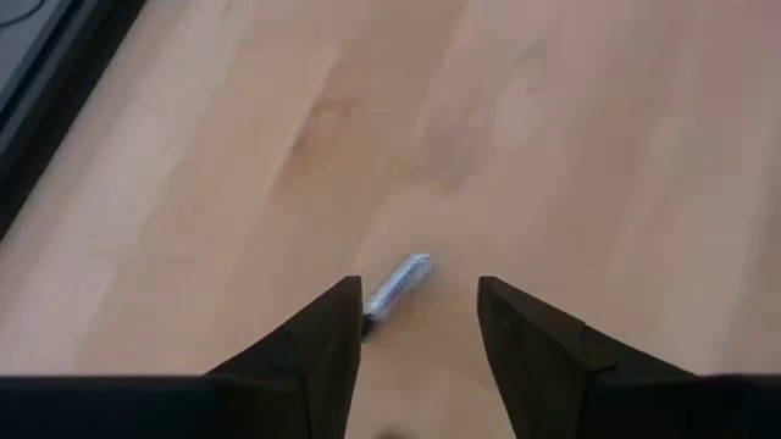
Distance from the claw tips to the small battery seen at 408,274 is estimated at 5.6 cm.
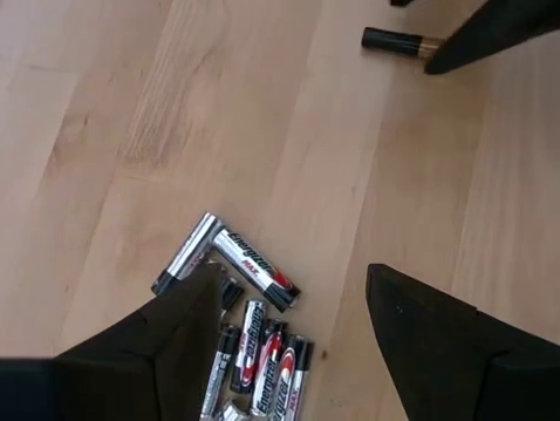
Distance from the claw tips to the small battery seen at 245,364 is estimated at 9.1 cm.
